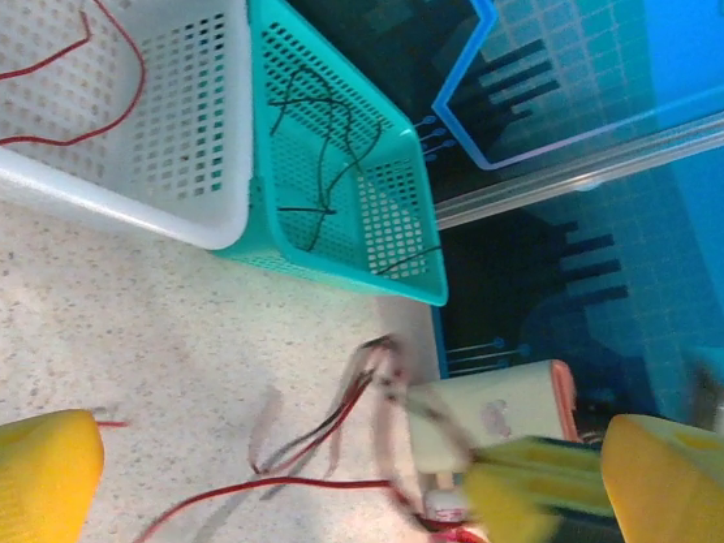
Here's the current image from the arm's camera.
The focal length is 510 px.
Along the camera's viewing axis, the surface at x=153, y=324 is 0.378m out.
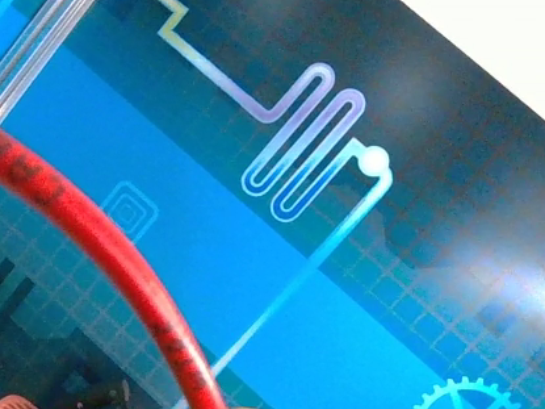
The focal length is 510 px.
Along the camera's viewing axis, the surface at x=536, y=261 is 0.692m out.
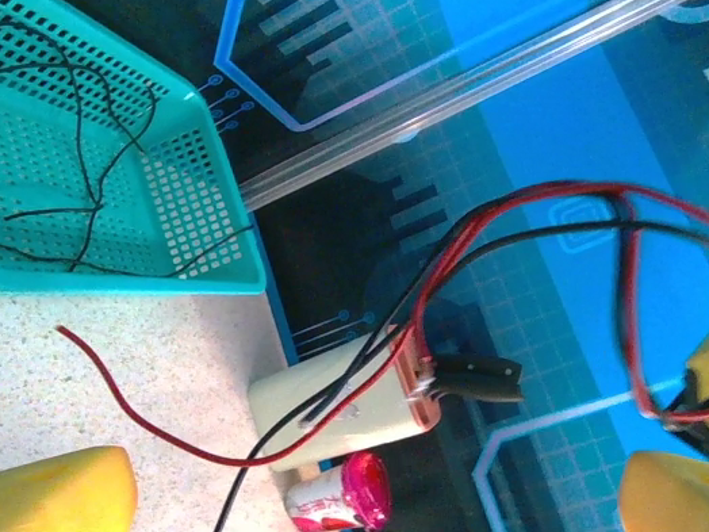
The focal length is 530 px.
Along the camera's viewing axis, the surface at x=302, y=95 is 0.730m out.
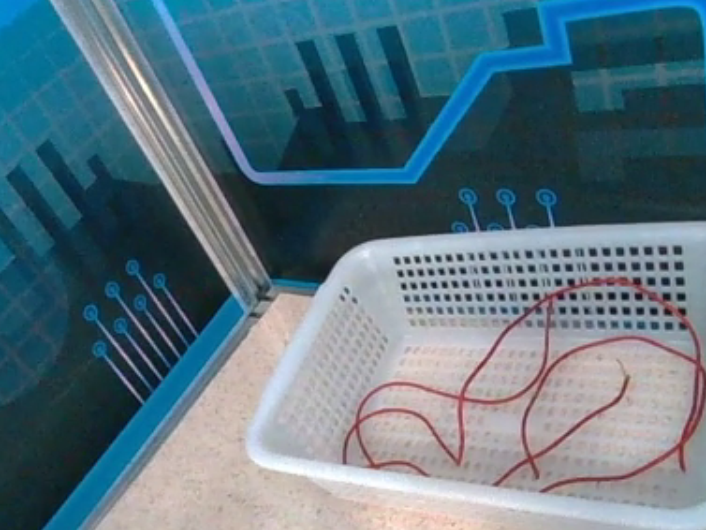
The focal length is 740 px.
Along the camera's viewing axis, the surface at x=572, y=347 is 0.661m out.
